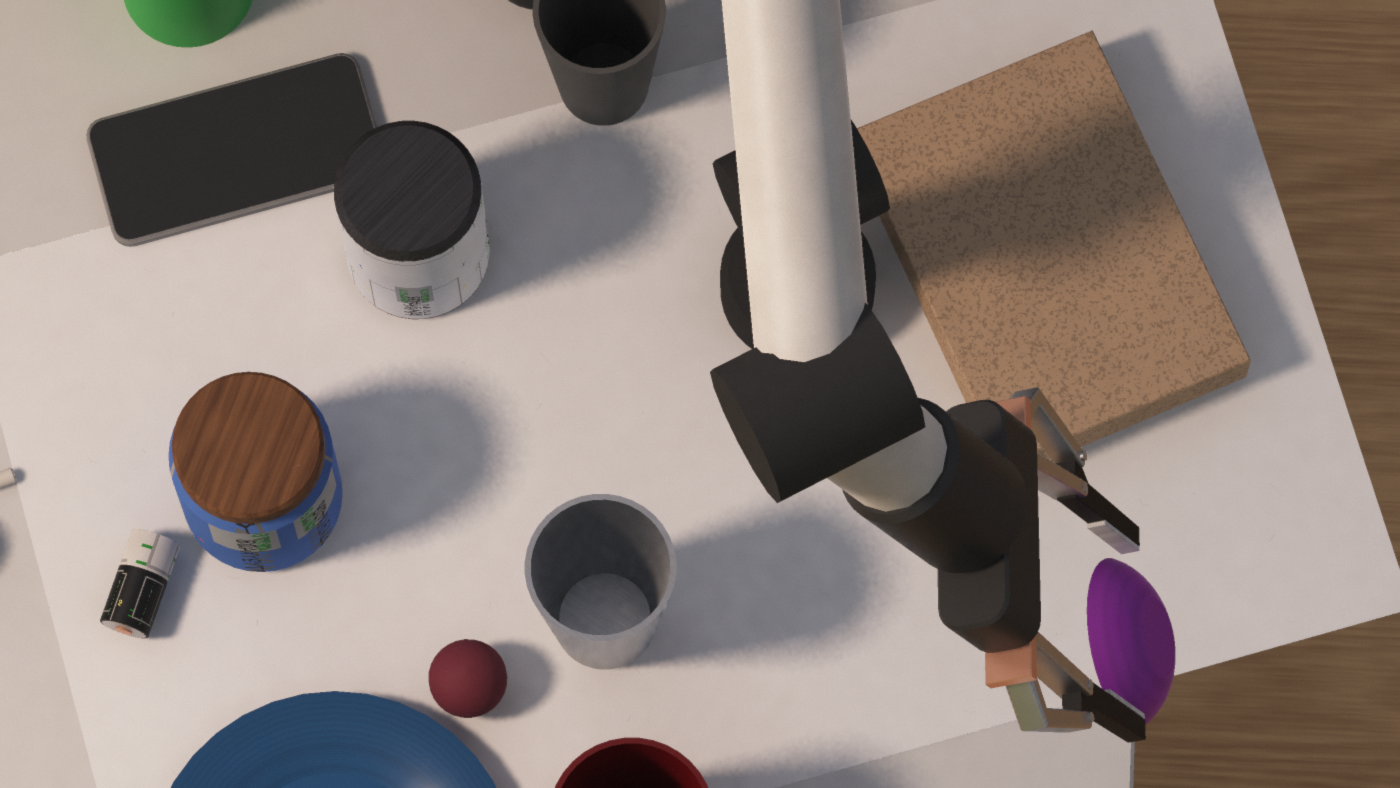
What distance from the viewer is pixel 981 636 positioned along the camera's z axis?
8.255 feet

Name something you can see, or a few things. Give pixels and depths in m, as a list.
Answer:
- phone (228, 149): 3.113 m
- cup (601, 577): 3.054 m

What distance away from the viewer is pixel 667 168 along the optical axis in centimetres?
311.7

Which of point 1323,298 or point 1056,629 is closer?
point 1056,629

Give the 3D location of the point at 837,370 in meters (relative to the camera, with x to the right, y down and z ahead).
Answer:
(0.055, -0.009, 2.385)

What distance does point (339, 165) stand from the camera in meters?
3.01

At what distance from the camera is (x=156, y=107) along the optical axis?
3.12 meters

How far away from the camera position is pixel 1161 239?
3072 mm

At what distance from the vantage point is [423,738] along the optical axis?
3.02m

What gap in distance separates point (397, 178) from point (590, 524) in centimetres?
19.8

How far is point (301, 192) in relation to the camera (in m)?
3.11

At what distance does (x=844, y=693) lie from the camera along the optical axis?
3.04 meters

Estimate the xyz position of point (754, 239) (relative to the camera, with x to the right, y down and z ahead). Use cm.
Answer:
(2.2, -6.2, 239.0)

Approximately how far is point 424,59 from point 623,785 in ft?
1.32

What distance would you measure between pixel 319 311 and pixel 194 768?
25.1cm

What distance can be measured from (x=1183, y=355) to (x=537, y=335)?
1.089ft

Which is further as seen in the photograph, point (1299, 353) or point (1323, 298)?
point (1323, 298)

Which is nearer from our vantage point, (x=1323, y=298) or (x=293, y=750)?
(x=293, y=750)
